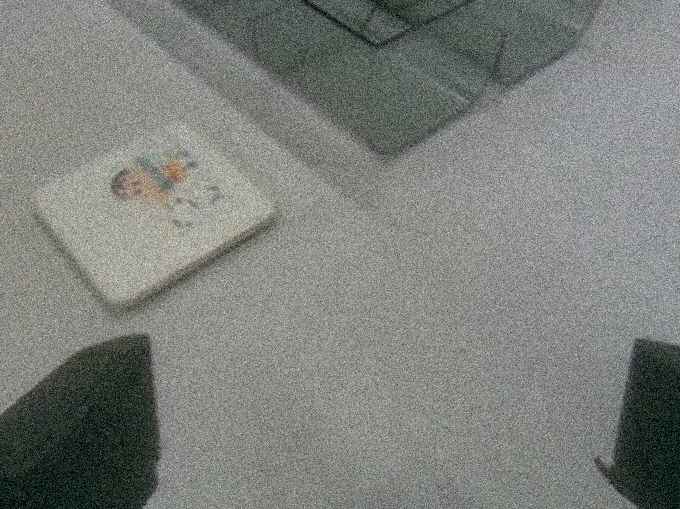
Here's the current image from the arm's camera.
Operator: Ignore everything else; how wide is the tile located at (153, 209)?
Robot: 5.8 centimetres, roughly.
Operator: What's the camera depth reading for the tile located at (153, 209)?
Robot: Looks like 18.1 centimetres.
